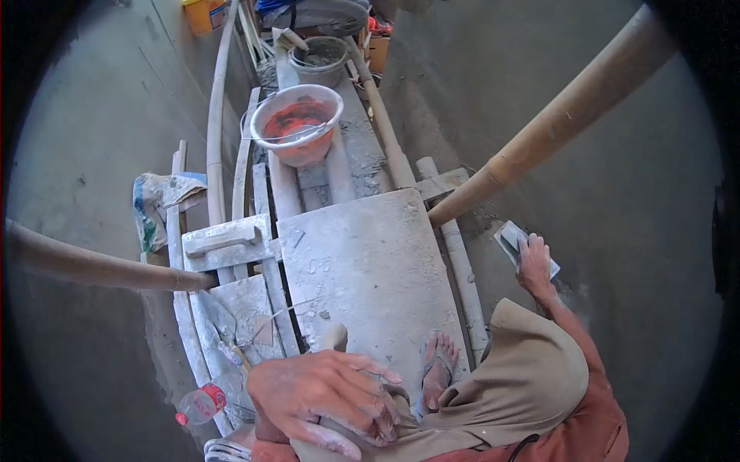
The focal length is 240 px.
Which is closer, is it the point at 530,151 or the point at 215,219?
the point at 530,151

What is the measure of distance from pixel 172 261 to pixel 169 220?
0.153 meters

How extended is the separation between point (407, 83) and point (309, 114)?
711 mm

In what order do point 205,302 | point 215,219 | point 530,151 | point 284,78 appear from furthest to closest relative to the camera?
point 284,78 > point 215,219 > point 205,302 > point 530,151

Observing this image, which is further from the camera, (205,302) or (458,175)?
(458,175)

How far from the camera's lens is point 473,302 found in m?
0.743

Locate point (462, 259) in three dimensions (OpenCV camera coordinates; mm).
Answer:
(324, 71, 767)

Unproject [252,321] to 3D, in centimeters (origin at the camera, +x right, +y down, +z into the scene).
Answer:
(-35.4, 25.7, 63.8)

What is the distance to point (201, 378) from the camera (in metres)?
0.562

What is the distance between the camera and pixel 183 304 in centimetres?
59.9

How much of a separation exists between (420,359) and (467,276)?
0.337 m

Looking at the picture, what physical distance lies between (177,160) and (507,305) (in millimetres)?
1163

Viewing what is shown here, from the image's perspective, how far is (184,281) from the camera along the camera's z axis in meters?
0.514

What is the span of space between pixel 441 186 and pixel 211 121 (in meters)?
0.980

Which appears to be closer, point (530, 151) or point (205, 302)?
point (530, 151)

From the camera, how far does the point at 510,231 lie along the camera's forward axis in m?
0.555

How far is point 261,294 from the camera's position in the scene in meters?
0.660

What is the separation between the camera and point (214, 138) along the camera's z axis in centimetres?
76.2

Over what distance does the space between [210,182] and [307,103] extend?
477 millimetres

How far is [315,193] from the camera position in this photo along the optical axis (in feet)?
2.534

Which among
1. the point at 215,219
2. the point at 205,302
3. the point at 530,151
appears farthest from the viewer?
the point at 215,219

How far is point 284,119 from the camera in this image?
2.032 ft

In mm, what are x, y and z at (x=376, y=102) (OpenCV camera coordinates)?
(34, -546, 843)
